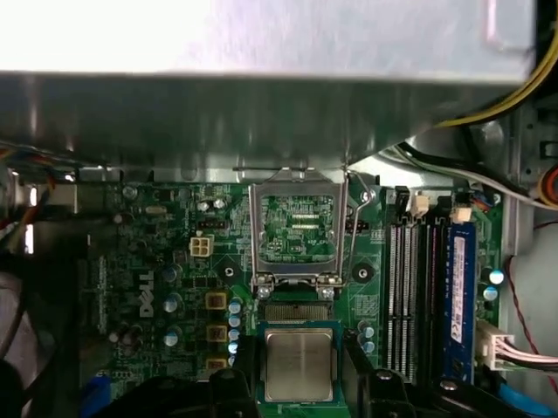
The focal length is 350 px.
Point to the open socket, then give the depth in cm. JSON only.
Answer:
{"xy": [292, 311], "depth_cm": 19.0}

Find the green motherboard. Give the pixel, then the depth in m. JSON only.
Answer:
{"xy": [158, 262], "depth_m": 0.193}

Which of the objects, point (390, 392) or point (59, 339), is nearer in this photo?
point (390, 392)

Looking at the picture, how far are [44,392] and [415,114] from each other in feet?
0.53

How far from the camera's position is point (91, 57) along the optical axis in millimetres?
51

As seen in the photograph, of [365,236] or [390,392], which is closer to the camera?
[390,392]

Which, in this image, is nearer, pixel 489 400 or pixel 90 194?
pixel 489 400

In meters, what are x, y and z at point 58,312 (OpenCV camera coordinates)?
(-0.088, 0.041, 0.135)

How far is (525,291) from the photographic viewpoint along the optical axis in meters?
0.21

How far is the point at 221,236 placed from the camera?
0.631 feet

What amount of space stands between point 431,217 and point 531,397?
0.14m

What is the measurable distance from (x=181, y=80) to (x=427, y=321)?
0.19 meters

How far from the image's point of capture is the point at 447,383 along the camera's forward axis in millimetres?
104

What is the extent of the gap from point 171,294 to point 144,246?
0.03 metres

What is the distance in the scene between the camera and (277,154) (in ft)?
0.45

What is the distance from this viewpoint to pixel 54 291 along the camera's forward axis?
132 mm

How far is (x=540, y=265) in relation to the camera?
209 millimetres

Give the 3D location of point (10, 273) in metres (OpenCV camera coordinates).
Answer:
(-0.090, 0.022, 0.114)

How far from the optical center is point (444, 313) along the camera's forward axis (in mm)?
187
